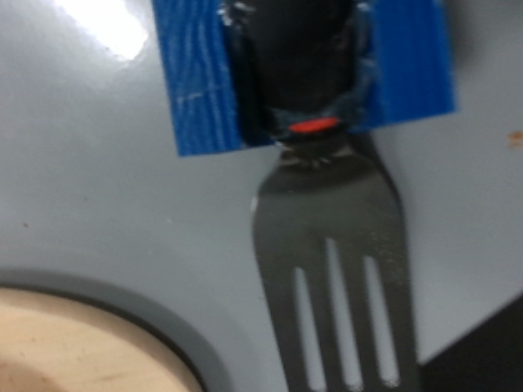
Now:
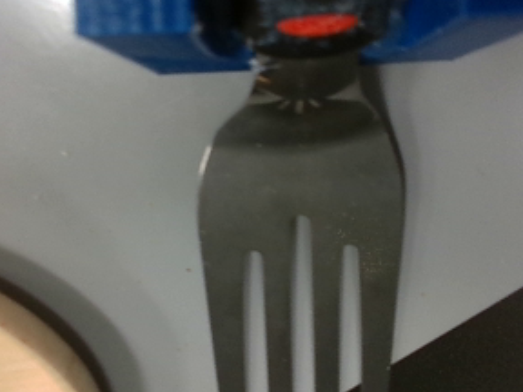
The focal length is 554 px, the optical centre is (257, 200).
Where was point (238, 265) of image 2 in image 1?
[288, 280]
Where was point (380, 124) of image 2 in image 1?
[374, 168]
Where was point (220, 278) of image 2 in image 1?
[276, 291]
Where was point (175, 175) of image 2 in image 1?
[235, 219]
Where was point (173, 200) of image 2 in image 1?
[235, 237]
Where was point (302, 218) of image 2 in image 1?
[329, 240]
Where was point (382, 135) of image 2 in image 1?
[377, 175]
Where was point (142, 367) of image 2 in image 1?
[226, 365]
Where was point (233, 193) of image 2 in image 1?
[277, 227]
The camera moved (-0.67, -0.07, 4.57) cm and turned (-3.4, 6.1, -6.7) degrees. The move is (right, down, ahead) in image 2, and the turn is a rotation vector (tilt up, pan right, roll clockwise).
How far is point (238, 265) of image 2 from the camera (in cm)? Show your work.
Match in image 1: (288, 280)
Lens distortion: small
Corrected for the turn = (288, 280) rotated by (3.4, -6.1, 6.7) degrees = (221, 246)
Disparity in y = 246 - 265 = -19 px
Pixels from centre = 246 - 200 = 46 px
Depth = (focal length × move down - pixels from centre × move ahead) / disparity = (554 × (-0.07) - 46 × 4.57) / (-19) = (-38.78 - 210.22) / (-19) = -249 / (-19) = 13.1 cm
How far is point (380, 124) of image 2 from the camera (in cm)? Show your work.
Match in image 1: (374, 168)
Lens distortion: small
Corrected for the turn = (374, 168) rotated by (3.4, -6.1, 6.7) degrees = (319, 146)
Disparity in x = 319 - 380 = -61 px
Pixels from centre = 319 - 257 = 62 px
Depth = (focal length × move right - pixels from centre × move ahead) / disparity = (554 × (-0.67) - 62 × 4.57) / (-61) = (-371.18 - 283.34) / (-61) = -654.52 / (-61) = 10.7 cm
